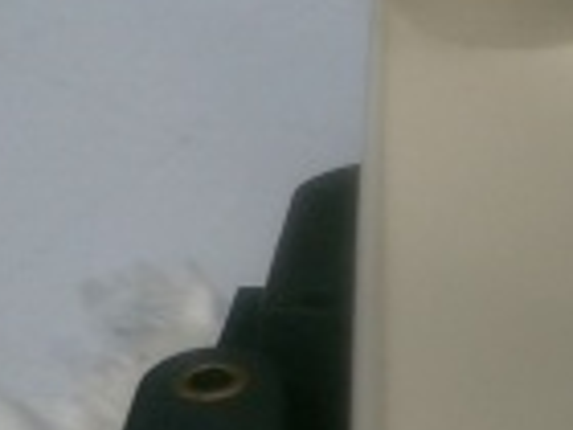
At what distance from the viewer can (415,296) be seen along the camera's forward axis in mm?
79

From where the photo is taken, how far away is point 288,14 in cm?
34.2

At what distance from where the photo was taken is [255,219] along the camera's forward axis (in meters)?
0.259

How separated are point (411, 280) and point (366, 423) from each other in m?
0.015

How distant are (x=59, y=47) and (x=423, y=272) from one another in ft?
0.921

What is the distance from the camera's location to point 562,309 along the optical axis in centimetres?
7.5

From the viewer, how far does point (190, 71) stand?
31.8 centimetres

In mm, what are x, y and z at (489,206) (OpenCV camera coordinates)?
(20, -1, 84)

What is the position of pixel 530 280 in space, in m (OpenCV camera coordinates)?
(0.022, 0.006, 0.078)

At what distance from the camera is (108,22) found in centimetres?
34.8

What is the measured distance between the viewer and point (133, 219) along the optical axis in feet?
0.865

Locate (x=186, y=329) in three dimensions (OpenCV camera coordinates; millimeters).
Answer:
(-24, 29, 230)

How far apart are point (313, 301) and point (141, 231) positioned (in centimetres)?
17.9

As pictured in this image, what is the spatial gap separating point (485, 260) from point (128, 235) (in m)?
0.188

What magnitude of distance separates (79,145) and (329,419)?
22.7 cm

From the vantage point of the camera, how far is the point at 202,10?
350 millimetres

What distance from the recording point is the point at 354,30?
0.329 m
